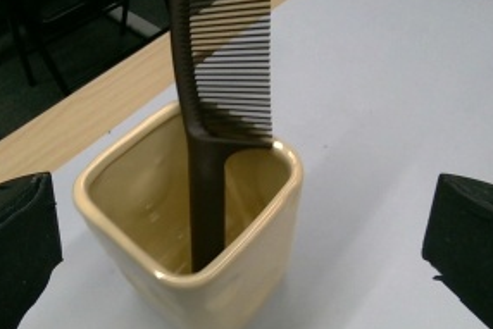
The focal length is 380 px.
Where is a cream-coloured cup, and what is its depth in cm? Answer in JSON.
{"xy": [130, 188], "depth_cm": 19.7}
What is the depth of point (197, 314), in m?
0.158
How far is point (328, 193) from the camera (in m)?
0.279
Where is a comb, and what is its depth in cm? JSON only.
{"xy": [221, 6], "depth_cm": 15.9}
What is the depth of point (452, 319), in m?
0.221
